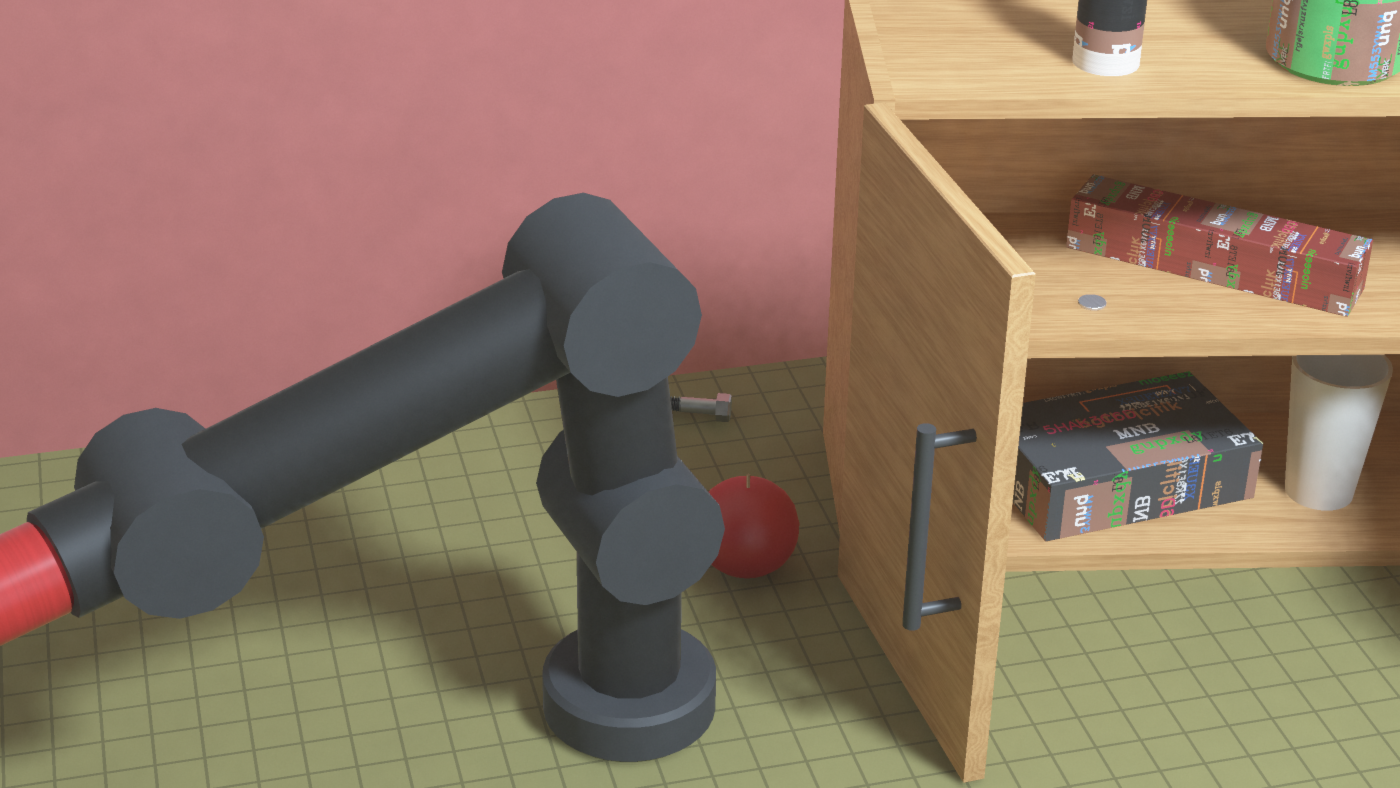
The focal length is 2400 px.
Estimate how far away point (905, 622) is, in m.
1.435
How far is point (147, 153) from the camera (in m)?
2.063
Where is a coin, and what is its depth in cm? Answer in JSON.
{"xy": [1092, 302], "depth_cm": 161.5}
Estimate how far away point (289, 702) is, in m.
1.542
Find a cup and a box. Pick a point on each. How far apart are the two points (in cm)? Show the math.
Cup: at (1332, 425), depth ≈ 167.4 cm
Box: at (1220, 244), depth ≈ 162.6 cm
Gap in the image plane ≈ 15.2 cm
Depth gap = 167.4 - 162.6 = 4.8 cm
Total distance = sqrt(gap in the image plane^2 + depth gap^2) = sqrt(15.2^2 + 4.8^2) = 15.9 cm
